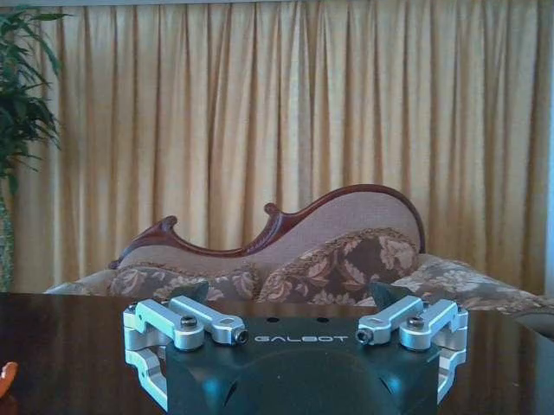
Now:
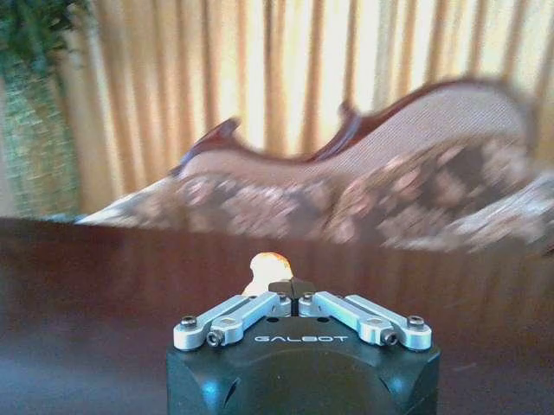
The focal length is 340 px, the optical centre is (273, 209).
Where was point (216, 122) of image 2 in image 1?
[159, 220]
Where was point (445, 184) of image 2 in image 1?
[350, 270]
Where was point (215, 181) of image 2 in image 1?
[150, 272]
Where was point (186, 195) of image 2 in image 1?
[120, 284]
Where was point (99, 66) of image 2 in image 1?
[55, 170]
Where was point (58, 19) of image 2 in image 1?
[21, 131]
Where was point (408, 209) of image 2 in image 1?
[319, 295]
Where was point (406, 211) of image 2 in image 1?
[317, 296]
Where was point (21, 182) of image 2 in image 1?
out of view
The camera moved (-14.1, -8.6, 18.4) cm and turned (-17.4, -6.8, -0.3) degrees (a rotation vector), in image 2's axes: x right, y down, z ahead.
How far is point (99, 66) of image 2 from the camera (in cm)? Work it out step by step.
In image 1: (55, 170)
Lens distortion: small
Without the rotation = (55, 170) rotated by (17.4, 6.8, 0.3) degrees = (94, 64)
Shift in x = 94 − 99 = -5 px, too small to triangulate
Depth by eye ≈ 222.9 cm
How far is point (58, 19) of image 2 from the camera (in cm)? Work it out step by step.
In image 1: (21, 131)
Lens distortion: small
Without the rotation = (21, 131) rotated by (17.4, 6.8, 0.3) degrees = (54, 21)
Shift in x = 54 − 58 = -4 px, too small to triangulate
Depth by eye ≈ 167.6 cm
